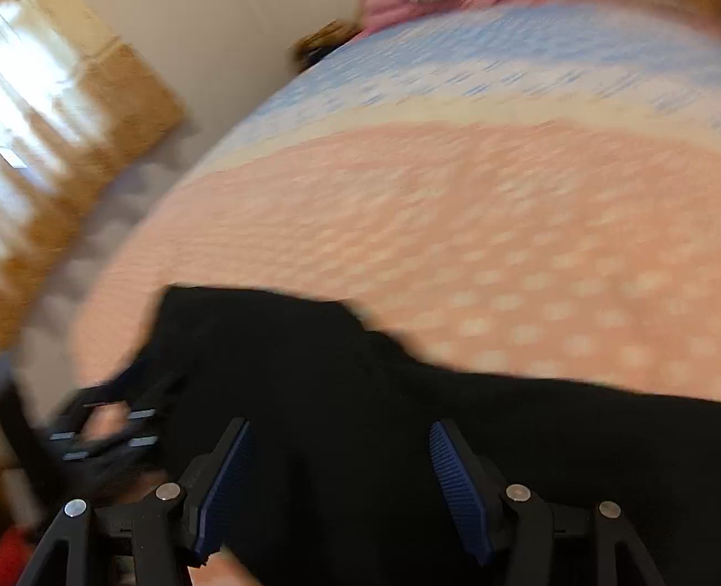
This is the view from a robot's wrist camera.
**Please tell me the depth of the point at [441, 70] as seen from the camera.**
41.6cm

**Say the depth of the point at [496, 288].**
15.0cm

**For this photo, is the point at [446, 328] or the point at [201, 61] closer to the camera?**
the point at [446, 328]

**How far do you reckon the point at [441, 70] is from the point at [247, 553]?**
56.6cm

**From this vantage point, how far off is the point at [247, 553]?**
11.5cm

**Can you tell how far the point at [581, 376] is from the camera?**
10.8cm

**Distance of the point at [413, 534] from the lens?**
10.4cm

